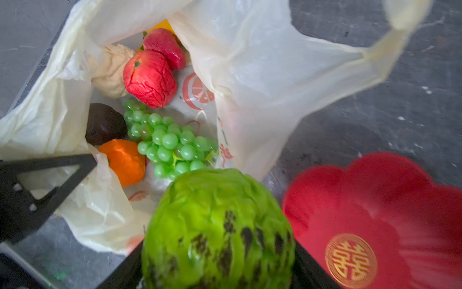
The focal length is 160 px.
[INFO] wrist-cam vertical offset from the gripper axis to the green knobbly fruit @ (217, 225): 3.7 centimeters up
